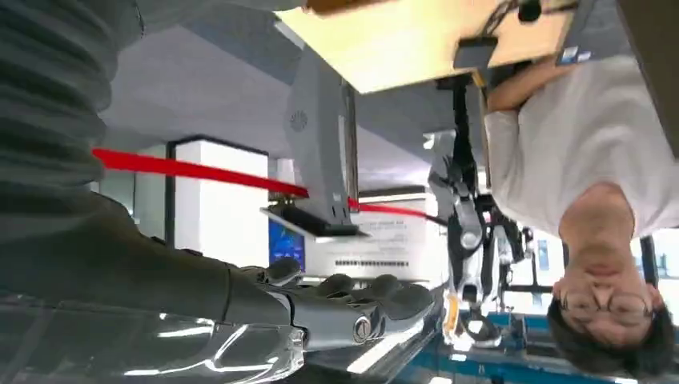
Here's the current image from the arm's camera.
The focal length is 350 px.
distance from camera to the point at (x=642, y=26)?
26.5 centimeters

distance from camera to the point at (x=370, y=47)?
50.0 centimeters

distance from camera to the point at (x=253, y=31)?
174.3 centimeters

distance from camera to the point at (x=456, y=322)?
204.9 centimeters

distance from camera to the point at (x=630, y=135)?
74.3 centimeters

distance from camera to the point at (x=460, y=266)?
188.0 centimeters

